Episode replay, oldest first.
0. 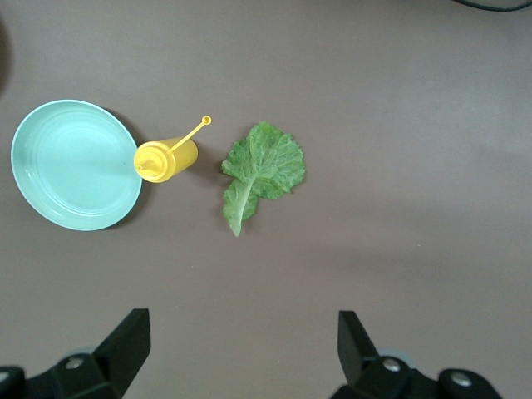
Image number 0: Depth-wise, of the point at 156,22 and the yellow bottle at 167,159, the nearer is the yellow bottle at 167,159.
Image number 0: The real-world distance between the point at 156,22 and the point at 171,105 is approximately 12 centimeters.
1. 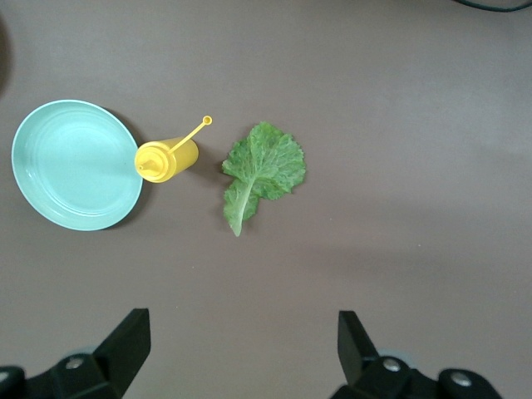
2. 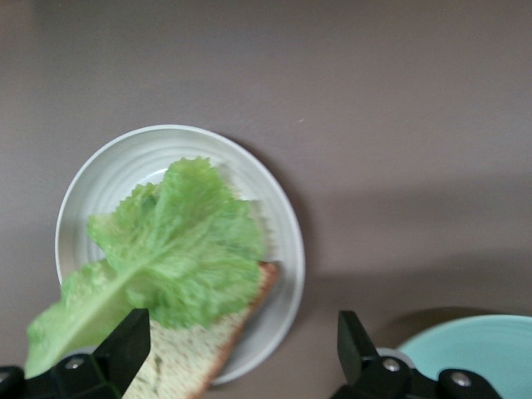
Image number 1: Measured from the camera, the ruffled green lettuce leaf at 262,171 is 48 centimeters away.
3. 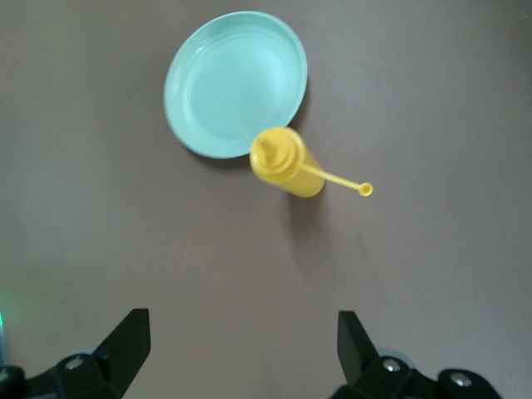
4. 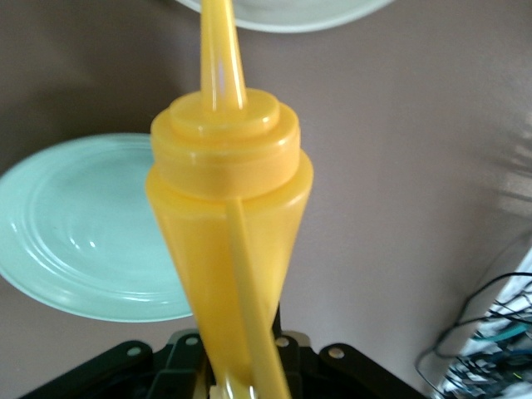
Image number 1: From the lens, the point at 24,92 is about 48 centimeters away.
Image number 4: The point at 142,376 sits 10 centimeters from the camera.
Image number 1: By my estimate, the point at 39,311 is 57 centimeters from the camera.
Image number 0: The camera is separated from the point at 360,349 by 11 centimeters.
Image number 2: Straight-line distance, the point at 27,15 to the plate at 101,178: 16 centimeters.
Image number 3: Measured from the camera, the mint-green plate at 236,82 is 44 centimeters away.
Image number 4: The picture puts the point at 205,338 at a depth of 11 centimeters.
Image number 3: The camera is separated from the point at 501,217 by 33 centimeters.
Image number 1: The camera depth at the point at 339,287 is 55 centimeters.
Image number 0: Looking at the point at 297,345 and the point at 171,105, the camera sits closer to the point at 171,105.
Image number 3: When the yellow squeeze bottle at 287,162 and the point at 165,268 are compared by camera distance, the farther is the point at 165,268.
